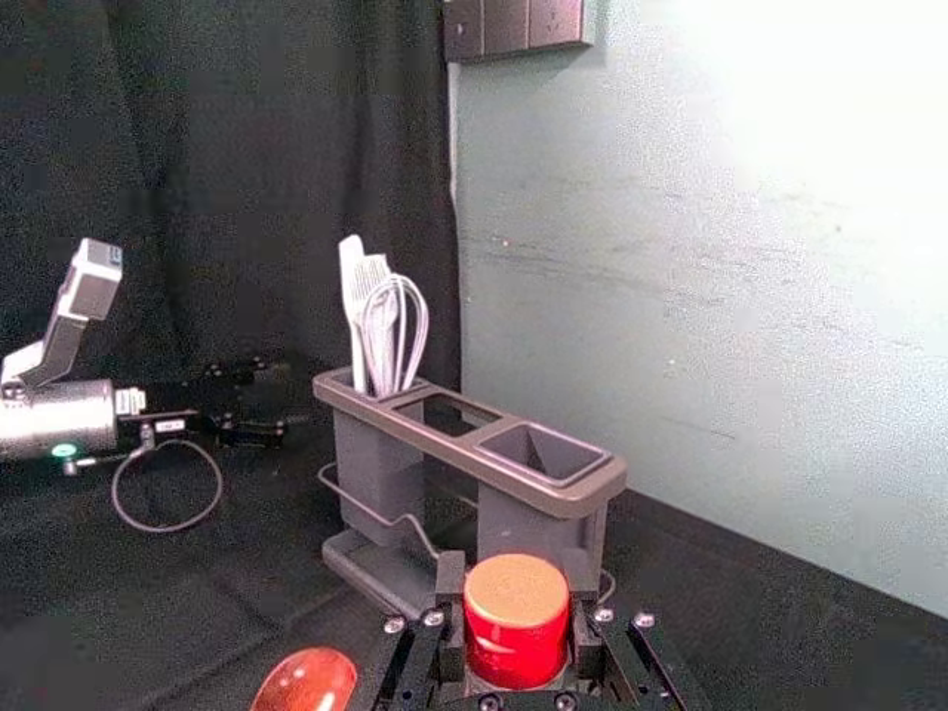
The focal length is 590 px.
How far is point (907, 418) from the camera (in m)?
0.669
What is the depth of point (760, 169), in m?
0.712
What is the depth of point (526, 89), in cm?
91.0
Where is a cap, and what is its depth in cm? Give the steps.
Position in the image: (517, 619)
Edge pixels: (465, 622), (569, 622)
Span in the image = 569 - 465 = 104 px
Physical span ≈ 2.4 cm
Depth = focal length · physical span / span in the image = 590 · 2.4 / 104 = 13.6 cm
